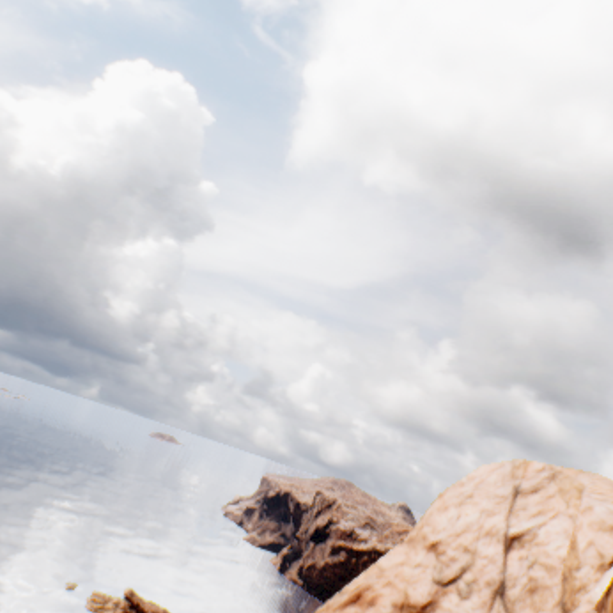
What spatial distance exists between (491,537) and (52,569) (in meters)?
58.0

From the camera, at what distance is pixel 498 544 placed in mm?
43736

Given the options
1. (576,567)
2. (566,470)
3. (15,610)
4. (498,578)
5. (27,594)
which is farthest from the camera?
(27,594)

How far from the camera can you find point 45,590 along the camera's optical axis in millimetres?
70462

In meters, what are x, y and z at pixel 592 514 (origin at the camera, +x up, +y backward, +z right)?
(-12.31, -35.70, 17.42)

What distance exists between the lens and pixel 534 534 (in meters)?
42.3

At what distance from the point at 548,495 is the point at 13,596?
184 ft

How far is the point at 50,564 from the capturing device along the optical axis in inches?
3119

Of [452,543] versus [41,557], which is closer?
[452,543]

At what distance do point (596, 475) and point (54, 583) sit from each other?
62308mm

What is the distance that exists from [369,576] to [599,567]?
2185 cm

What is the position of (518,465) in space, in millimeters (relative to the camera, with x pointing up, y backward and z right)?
(-13114, -49772, 18144)

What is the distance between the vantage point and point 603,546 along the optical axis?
111 feet

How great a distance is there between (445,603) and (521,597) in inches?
267

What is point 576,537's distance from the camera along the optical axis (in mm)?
36081

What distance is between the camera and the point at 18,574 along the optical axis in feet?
238

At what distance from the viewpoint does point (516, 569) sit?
41.2m

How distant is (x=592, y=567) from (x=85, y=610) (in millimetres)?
56277

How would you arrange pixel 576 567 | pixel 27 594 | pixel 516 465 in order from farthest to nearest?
pixel 27 594, pixel 516 465, pixel 576 567

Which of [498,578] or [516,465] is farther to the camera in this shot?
[516,465]

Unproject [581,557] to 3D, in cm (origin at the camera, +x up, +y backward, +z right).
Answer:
(-1430, -3479, 1617)

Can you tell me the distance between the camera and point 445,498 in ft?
168

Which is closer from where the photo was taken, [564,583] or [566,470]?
[564,583]
